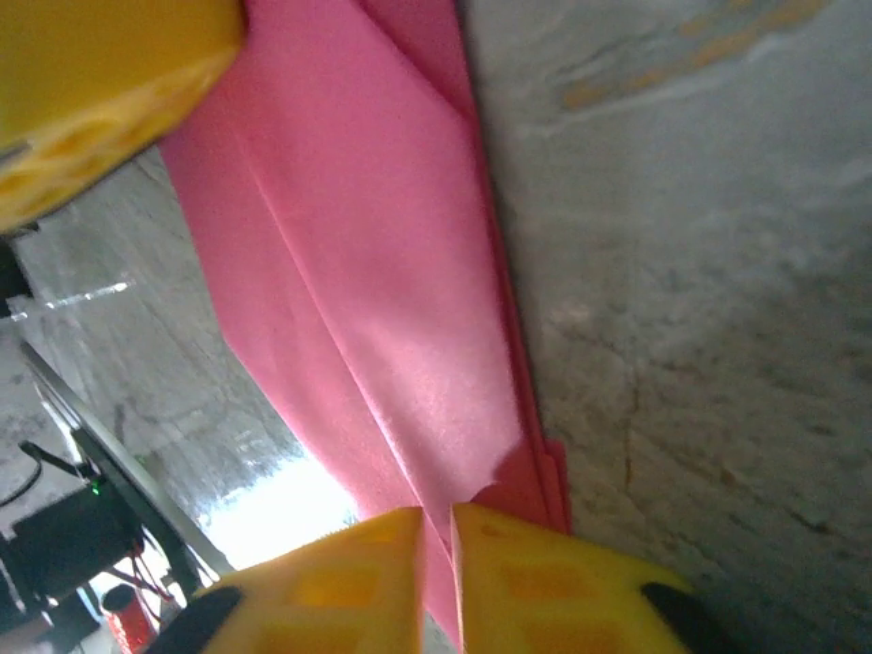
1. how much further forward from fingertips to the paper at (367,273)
Approximately 11 mm.
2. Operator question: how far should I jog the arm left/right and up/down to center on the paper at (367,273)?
Left by 12 mm; up by 43 mm.
